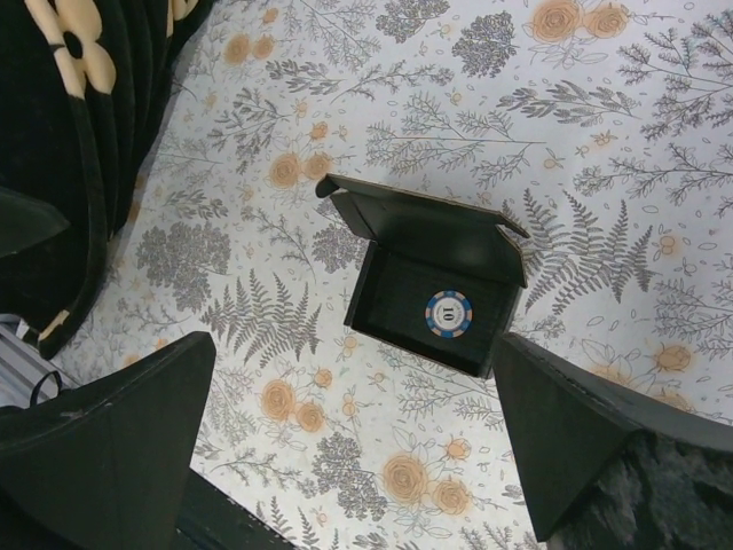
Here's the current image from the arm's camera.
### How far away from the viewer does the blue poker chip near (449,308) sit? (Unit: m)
About 0.418m.

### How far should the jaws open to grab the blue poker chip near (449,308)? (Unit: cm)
My estimate is 3.9cm.

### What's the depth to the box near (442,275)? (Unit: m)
Approximately 0.428m.

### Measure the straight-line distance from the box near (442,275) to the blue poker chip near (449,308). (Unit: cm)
Estimated: 3.0cm.

